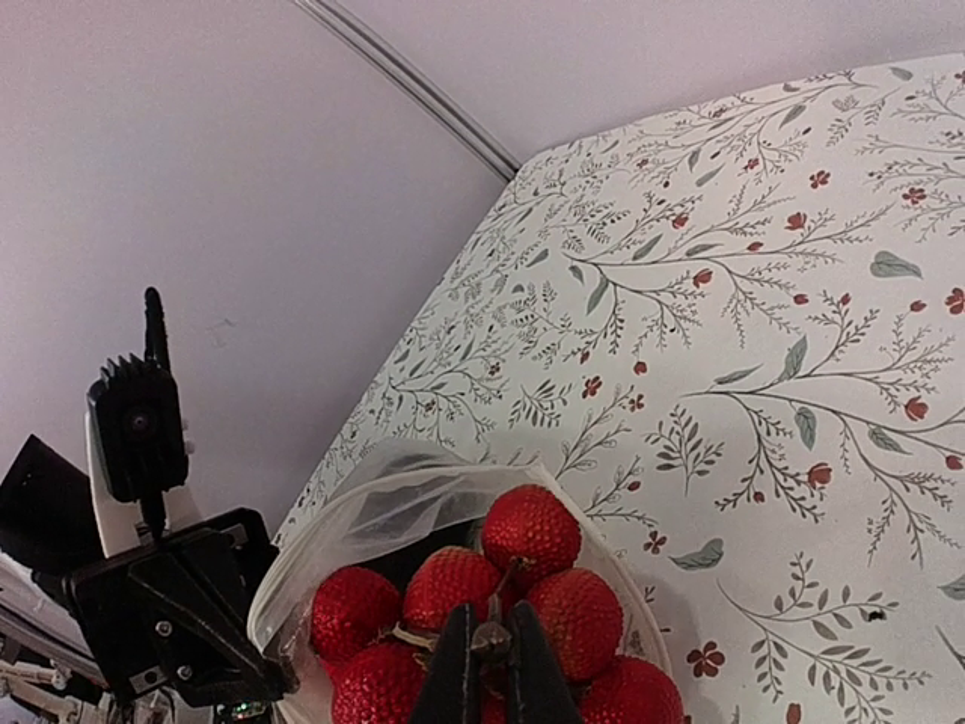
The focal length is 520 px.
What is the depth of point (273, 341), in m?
0.656
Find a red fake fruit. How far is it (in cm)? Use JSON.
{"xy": [531, 528], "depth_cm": 15.8}
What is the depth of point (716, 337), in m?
0.280
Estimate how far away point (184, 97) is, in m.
0.551
